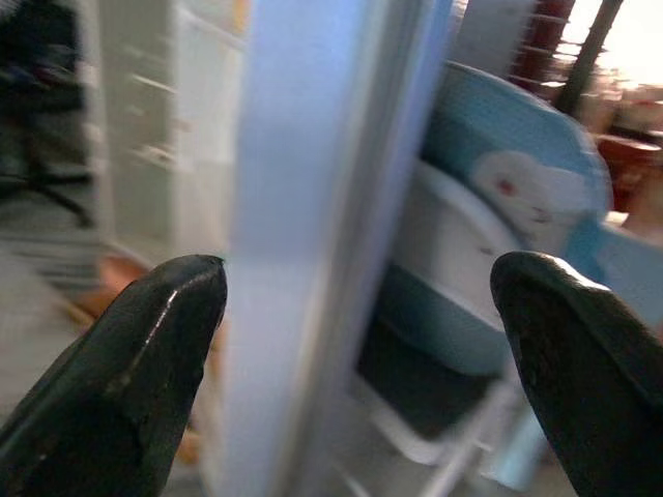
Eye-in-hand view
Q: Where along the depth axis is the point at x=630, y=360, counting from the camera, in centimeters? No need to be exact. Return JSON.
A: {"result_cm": 6}
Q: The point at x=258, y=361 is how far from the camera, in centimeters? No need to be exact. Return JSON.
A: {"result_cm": 39}
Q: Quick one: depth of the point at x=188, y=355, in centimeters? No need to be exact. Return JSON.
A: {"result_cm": 8}
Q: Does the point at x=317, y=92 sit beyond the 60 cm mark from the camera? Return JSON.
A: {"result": false}
